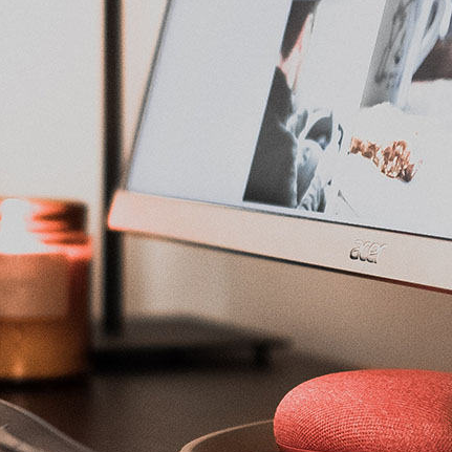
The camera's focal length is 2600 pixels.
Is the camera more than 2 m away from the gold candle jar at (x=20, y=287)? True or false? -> False
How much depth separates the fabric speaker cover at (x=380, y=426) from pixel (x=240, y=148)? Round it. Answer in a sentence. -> The distance from the camera to pixel (x=240, y=148) exceeds that to the fabric speaker cover at (x=380, y=426) by 0.2 m.
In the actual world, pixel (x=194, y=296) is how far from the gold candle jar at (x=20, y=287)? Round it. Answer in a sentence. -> As the crow flies, pixel (x=194, y=296) to the gold candle jar at (x=20, y=287) is 0.4 m.
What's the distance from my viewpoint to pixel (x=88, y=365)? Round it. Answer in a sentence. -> Along the camera's viewing axis, pixel (x=88, y=365) is 1.5 m out.
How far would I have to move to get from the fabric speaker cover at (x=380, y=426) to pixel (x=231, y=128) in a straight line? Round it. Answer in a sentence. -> The fabric speaker cover at (x=380, y=426) and pixel (x=231, y=128) are 0.3 m apart.
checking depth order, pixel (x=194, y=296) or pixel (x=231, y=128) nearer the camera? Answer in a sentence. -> Checking pixel (x=194, y=296) against pixel (x=231, y=128), the one with less depth is pixel (x=231, y=128).
